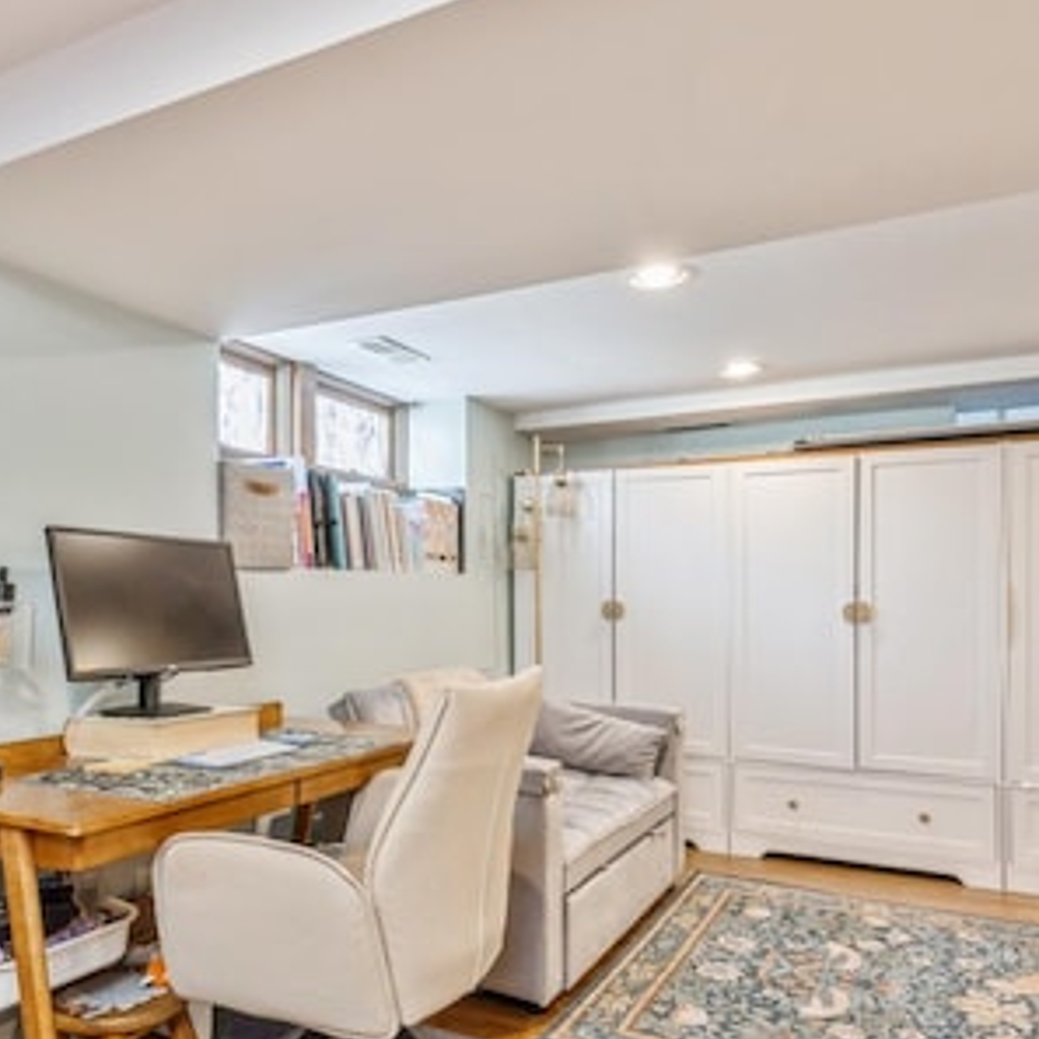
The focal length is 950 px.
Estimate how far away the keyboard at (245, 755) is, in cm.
222.1
